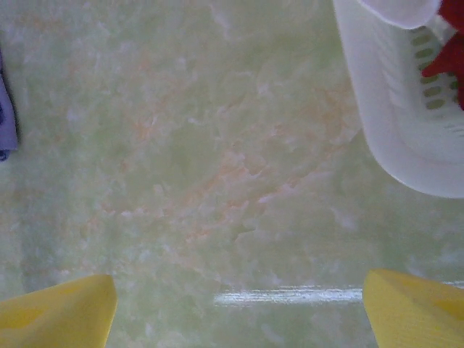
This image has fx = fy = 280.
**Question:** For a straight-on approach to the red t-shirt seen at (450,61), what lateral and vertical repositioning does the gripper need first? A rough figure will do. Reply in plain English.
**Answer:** 131 mm to the right and 63 mm up in the gripper frame.

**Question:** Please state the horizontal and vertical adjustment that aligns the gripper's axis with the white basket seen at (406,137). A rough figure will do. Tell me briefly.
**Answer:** Shift it 82 mm to the right and 31 mm up.

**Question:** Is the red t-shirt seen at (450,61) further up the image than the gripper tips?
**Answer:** Yes.

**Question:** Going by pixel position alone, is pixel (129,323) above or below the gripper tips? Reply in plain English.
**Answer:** Pixel (129,323) appears below the gripper tips in the 2D image.

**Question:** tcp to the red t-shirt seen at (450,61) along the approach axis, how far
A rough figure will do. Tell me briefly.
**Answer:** Something like 116 mm.

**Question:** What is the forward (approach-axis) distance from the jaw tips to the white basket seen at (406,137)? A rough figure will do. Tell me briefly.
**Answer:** 62 mm more.

